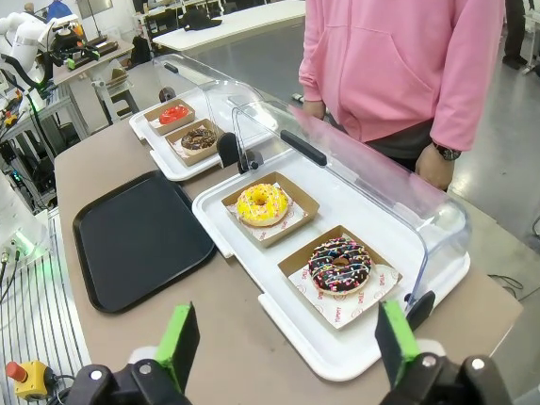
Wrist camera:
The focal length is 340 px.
Measured in 3D, the distance from the spot at <325, 275> to the spot at <522, 332> is 115.7 centimeters.
Of the spot at <312, 366> and the spot at <522, 332>, nearest the camera position is the spot at <312, 366>.
In the depth comparison of the spot at <539, 232> and the spot at <204, 139>, the closer one is the spot at <204, 139>.
